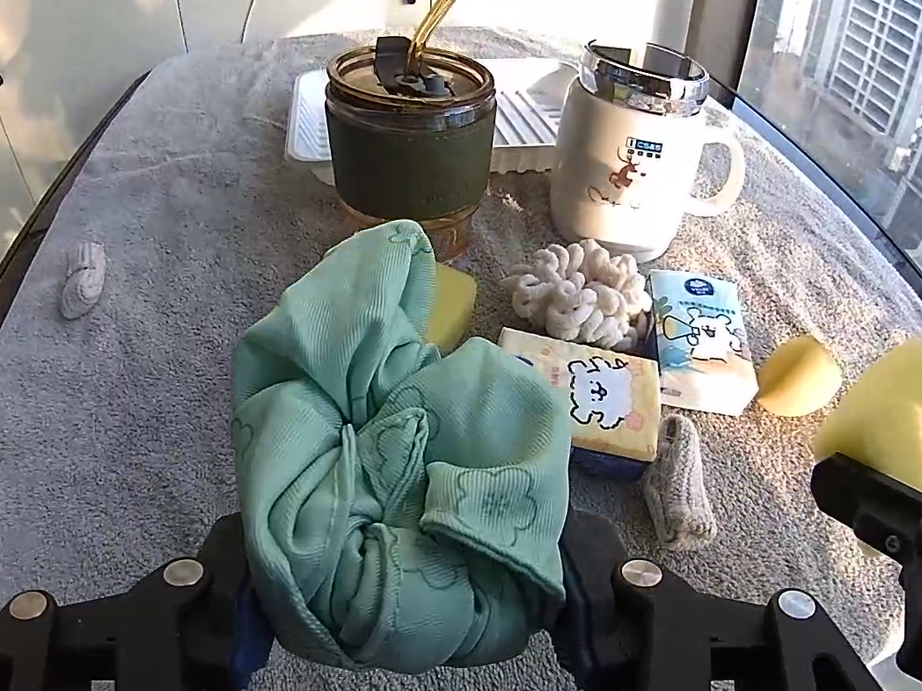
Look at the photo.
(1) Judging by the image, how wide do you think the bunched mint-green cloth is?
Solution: 5.8 cm
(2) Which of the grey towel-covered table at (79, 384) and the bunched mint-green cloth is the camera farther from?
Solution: the grey towel-covered table
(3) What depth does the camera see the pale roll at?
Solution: 28.4 cm
